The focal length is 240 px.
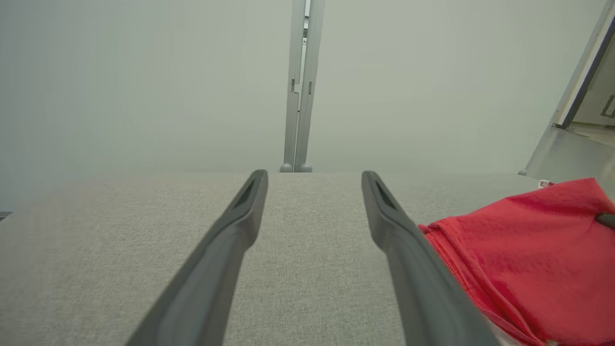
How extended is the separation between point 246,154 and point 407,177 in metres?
0.47

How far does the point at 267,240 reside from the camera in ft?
0.92

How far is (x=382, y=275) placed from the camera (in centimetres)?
25.1

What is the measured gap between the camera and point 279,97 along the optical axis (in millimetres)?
680

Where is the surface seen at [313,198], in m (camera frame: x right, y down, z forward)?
(0.009, 0.056, 0.375)

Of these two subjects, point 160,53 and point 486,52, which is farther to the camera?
point 486,52

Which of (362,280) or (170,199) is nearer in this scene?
(362,280)

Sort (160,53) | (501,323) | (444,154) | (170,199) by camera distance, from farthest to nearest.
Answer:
1. (444,154)
2. (160,53)
3. (170,199)
4. (501,323)

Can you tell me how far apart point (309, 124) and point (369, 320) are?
587mm

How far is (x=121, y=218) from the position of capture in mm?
296

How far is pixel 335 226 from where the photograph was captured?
314 millimetres

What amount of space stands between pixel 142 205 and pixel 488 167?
113.2cm

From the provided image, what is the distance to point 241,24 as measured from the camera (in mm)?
586

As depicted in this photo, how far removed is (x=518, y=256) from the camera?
0.761ft

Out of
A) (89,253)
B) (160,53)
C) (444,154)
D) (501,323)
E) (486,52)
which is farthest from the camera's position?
(444,154)

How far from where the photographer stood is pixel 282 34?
2.010ft

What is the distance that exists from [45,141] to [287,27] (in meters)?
0.73

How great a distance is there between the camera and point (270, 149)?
743 mm

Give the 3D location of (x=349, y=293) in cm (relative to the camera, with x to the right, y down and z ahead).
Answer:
(4.1, 12.9, 22.9)

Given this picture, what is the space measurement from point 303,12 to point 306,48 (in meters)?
0.09

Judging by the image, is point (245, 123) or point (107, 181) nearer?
point (107, 181)

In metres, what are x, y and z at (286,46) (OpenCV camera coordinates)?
(-0.057, -0.312, 0.628)

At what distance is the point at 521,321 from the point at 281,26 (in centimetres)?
69.2
